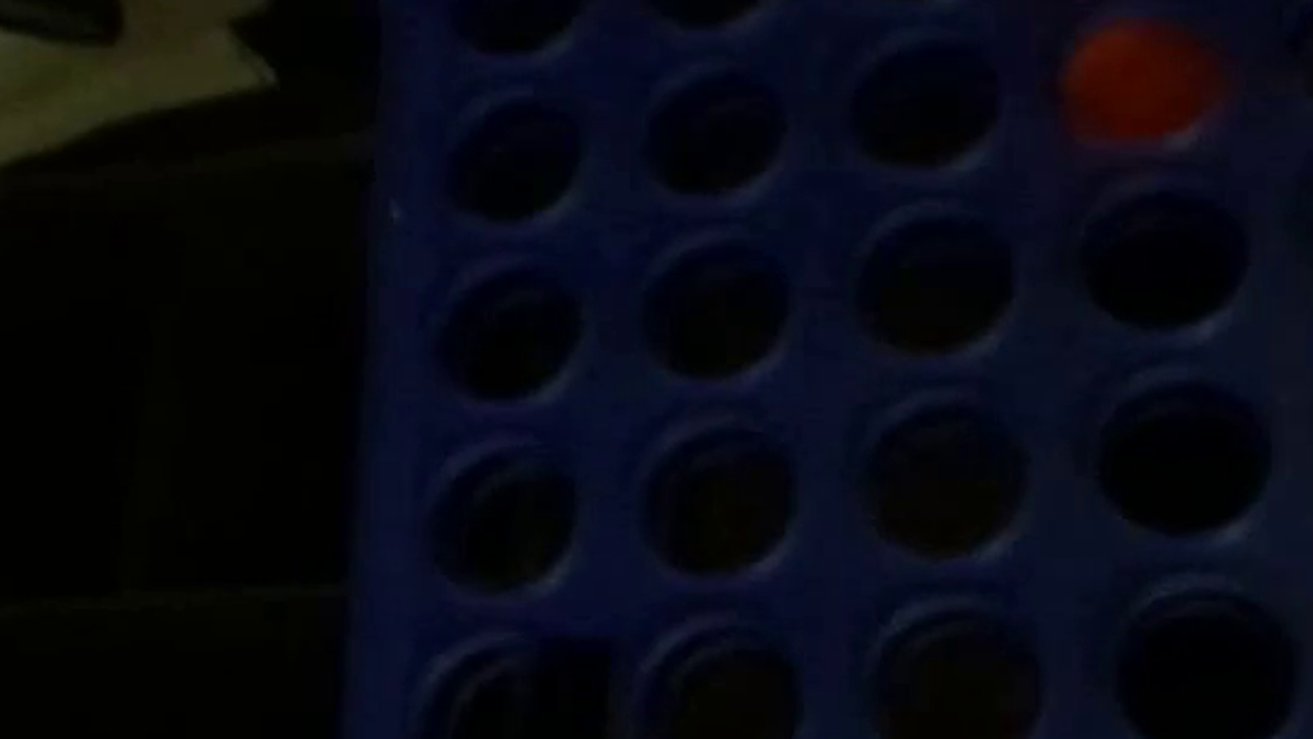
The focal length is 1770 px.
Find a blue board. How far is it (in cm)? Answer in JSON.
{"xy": [1263, 216], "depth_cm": 26.3}
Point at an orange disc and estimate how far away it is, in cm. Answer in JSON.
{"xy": [1145, 71], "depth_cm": 27.6}
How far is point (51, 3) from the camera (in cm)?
39.3
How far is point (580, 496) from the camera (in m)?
0.273
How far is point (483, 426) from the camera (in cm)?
28.0
